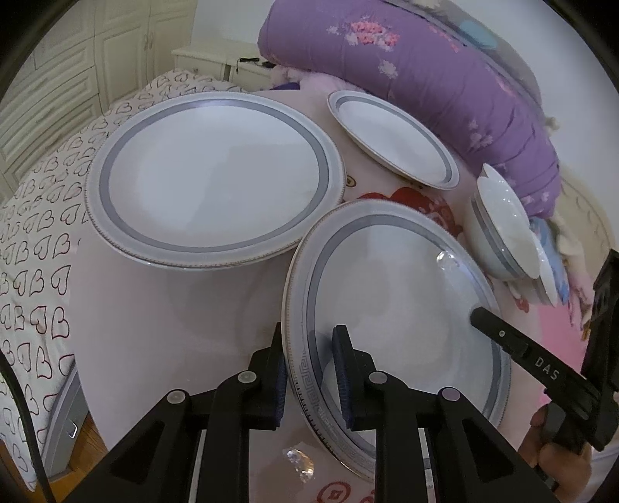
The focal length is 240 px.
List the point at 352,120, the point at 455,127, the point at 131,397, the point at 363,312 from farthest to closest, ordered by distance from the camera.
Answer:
the point at 455,127 > the point at 352,120 > the point at 363,312 > the point at 131,397

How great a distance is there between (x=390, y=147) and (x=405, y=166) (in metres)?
0.028

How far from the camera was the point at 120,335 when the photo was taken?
0.301 ft

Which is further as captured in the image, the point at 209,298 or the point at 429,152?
the point at 429,152

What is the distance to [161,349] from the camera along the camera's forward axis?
3.84 inches

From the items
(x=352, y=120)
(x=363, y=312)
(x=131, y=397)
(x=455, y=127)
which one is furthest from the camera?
(x=455, y=127)

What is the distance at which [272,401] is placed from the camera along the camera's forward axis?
7.5 centimetres

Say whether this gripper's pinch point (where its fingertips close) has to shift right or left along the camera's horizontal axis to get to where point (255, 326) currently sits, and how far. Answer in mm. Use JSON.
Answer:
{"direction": "left", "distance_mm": 26}

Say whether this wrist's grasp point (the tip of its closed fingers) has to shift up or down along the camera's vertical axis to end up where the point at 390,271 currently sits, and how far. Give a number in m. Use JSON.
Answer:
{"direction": "up", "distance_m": 0.033}

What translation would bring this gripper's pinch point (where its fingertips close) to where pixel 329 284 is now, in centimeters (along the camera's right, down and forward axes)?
(1.1, -2.6, 0.5)

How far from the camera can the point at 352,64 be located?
1.109ft

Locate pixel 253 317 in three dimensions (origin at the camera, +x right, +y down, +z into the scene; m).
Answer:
(-0.027, 0.024, 0.119)

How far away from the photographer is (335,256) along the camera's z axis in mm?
141

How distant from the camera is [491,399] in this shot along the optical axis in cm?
12.2

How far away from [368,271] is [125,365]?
0.482 ft

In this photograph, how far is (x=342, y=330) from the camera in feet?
0.379

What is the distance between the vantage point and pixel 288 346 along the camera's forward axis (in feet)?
0.336

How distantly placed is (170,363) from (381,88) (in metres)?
0.526

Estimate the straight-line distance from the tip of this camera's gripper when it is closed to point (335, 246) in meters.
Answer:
0.051

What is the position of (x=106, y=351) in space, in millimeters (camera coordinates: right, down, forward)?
(-98, 40, 86)

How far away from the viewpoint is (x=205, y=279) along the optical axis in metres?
0.120

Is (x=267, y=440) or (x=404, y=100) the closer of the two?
(x=267, y=440)

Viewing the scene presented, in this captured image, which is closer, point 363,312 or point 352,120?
point 363,312

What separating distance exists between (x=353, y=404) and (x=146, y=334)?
9.6 cm

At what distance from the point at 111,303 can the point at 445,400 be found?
0.497 ft

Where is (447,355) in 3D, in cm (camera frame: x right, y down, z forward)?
(9.8, 6.1, 14.9)

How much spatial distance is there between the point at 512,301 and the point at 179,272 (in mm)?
313
